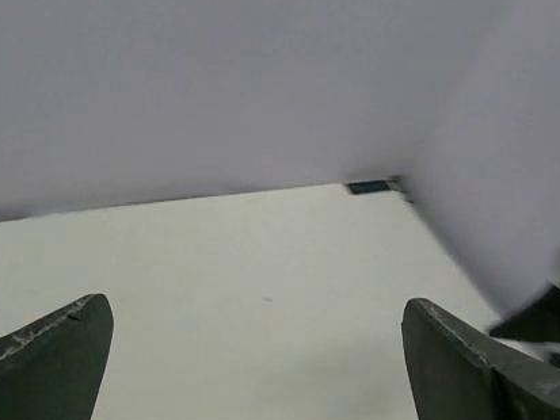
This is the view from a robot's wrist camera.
> I'm checking: the point at (369, 38) further than 2 m from the camera? Return a boolean.
false
> the depth at the point at (372, 117)? Measure in meters. Digits only.
0.949
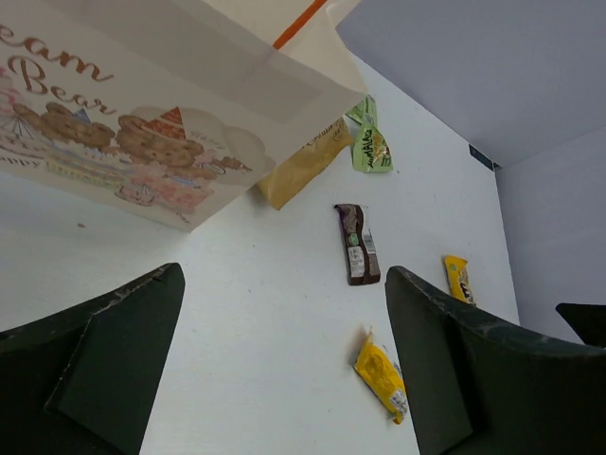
> I'm checking: the point at (132, 169) further than 0.67 m from the camera? Return a boolean.
false
> the depth at the point at (210, 30)? Measure in meters. Digits only.
0.171
